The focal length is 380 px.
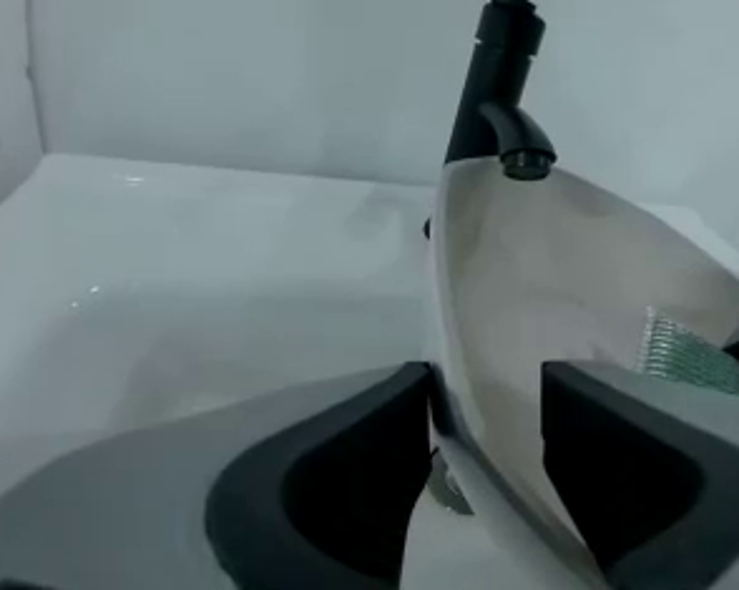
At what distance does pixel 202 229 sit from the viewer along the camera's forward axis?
11.41 inches

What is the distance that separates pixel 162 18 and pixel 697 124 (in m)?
0.57

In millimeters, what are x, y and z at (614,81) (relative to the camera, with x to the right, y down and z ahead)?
(238, -206, 280)

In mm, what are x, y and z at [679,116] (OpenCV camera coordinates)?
(344, -187, 298)

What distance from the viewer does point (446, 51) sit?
27.6 cm

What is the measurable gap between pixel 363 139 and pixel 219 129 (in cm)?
13.1

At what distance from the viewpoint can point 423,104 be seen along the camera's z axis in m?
0.31

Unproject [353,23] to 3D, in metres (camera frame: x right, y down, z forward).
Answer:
(-0.026, -0.217, 0.265)

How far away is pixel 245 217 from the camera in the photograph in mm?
302

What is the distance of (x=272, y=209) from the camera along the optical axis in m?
0.31

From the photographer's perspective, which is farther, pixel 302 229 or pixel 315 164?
pixel 315 164

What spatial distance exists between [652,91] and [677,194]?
0.511 ft

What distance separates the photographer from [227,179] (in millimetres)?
322

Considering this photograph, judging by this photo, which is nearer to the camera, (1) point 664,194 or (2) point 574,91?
(2) point 574,91

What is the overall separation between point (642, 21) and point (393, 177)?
11.90 inches

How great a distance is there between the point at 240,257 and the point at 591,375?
247 millimetres

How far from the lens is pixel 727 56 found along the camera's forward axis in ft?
0.80

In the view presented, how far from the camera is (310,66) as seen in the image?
11.41 inches

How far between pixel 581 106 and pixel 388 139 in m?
0.20

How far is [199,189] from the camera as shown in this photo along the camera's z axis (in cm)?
31.1
